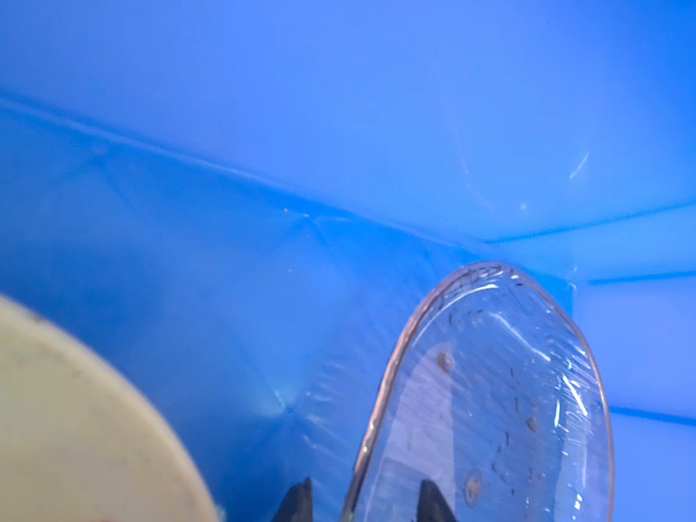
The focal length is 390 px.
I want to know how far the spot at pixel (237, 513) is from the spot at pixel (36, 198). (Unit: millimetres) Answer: 75 mm or so.
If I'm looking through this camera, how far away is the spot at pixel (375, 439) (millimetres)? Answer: It's about 111 mm away.
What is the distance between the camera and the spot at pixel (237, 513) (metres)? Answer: Depth: 0.091 m.
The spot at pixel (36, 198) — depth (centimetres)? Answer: Close to 7.4 cm.
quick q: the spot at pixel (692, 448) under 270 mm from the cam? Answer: Yes.
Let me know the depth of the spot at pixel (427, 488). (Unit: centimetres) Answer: Depth: 8.5 cm.
